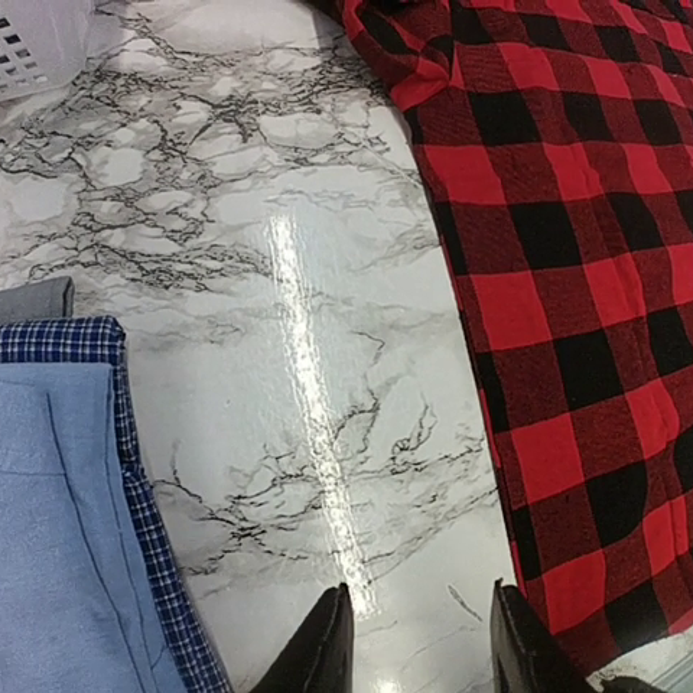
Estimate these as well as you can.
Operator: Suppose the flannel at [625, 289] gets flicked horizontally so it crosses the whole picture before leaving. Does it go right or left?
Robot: left
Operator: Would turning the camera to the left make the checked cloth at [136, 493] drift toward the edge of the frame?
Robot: no
